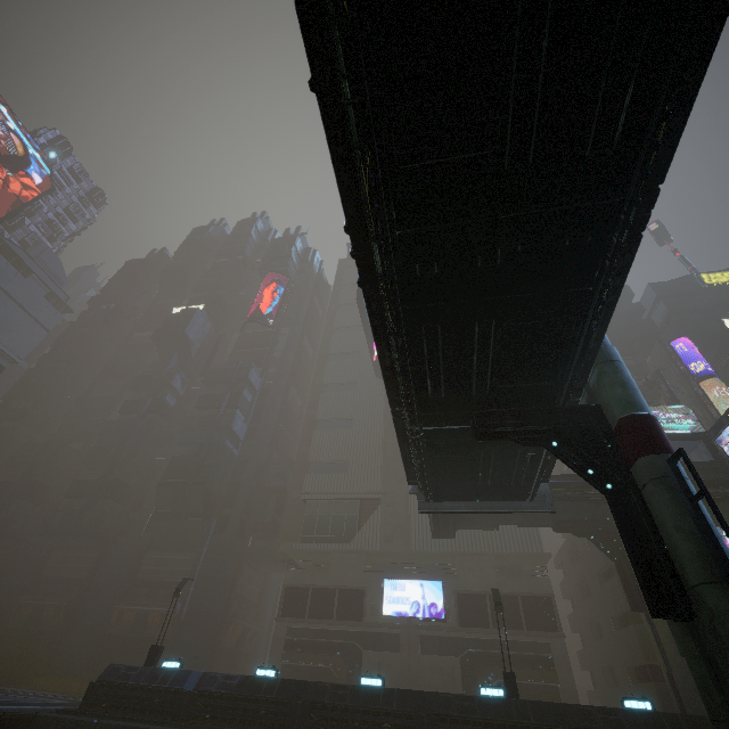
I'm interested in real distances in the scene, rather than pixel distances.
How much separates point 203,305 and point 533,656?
62.4 m

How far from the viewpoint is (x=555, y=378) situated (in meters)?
9.59

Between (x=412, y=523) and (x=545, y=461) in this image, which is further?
(x=412, y=523)

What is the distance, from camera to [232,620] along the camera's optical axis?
3597 cm

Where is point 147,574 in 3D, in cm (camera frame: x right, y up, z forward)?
(-2238, -2168, 3759)

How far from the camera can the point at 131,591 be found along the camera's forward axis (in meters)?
36.5

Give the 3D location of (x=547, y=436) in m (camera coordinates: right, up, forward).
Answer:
(5.02, -1.99, 10.02)

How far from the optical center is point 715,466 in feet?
69.7

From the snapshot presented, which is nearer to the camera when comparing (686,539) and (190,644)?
(686,539)

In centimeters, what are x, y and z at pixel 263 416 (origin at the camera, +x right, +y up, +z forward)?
(-1371, -705, 4956)

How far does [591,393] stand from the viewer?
1102cm

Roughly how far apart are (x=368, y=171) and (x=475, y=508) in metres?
14.1

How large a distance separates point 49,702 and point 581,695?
6647 centimetres

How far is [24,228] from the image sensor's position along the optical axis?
78.1 metres

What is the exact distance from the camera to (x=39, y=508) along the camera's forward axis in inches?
1791

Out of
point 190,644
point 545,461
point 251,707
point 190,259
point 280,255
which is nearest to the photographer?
point 545,461

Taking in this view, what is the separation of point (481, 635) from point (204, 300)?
63.4 metres

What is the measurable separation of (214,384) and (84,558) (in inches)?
933

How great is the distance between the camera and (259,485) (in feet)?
149

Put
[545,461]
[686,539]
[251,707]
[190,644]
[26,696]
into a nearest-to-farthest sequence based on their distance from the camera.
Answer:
1. [686,539]
2. [545,461]
3. [251,707]
4. [26,696]
5. [190,644]

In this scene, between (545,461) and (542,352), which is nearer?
(542,352)

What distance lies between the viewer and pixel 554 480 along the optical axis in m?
22.5

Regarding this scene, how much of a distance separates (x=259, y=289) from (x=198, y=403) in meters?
27.8
